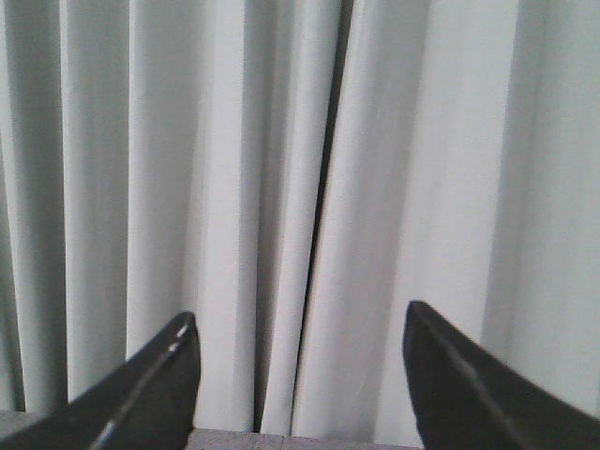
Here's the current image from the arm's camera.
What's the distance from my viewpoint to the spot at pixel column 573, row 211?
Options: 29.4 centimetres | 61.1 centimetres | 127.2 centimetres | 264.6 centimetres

61.1 centimetres

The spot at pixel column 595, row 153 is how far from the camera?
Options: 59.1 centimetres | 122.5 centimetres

59.1 centimetres

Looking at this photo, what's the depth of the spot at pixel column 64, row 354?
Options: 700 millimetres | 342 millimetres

700 millimetres

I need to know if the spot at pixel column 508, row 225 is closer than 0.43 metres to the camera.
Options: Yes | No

No

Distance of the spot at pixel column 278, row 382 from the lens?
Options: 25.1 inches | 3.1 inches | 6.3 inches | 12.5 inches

25.1 inches

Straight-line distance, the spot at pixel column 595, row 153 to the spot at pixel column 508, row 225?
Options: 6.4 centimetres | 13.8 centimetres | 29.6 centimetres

13.8 centimetres

